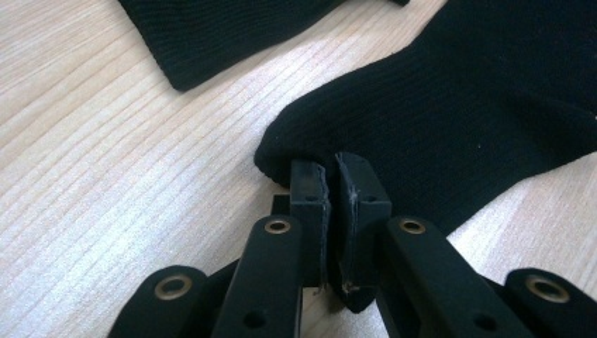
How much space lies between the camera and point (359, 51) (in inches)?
5.59

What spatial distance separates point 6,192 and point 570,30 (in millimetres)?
249

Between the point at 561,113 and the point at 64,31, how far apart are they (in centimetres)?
20.4

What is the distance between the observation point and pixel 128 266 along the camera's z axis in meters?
0.100

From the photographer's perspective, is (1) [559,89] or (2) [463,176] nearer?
(2) [463,176]

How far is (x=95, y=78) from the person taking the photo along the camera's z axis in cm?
12.6

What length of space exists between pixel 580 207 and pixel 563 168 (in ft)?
0.055

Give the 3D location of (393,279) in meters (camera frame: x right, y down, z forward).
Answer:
(0.022, 0.026, 0.071)

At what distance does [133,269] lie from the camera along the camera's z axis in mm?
100

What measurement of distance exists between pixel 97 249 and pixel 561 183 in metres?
0.176

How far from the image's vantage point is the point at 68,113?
0.392 ft

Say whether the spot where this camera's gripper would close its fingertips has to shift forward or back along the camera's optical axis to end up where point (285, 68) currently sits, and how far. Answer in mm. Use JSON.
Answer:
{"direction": "forward", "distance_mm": 22}

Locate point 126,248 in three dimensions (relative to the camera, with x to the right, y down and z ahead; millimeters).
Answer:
(-58, 27, 102)

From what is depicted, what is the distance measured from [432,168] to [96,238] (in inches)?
4.54

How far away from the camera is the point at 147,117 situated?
12.1 centimetres

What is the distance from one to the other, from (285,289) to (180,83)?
10.2cm

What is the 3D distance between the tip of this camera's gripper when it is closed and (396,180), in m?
0.027

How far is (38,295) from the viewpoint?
95 mm

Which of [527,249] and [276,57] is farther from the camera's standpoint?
[276,57]

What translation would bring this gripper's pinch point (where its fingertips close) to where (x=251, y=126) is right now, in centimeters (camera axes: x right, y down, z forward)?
(-2.9, -2.5, 1.0)

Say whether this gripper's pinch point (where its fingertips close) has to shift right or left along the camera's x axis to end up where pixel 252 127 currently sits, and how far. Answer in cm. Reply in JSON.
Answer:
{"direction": "left", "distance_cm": 2.8}

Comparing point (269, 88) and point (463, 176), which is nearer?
point (463, 176)

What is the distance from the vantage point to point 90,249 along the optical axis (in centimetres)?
10.1

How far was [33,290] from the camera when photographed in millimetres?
96

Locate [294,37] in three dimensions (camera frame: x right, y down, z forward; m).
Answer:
(-0.002, -0.062, 0.142)
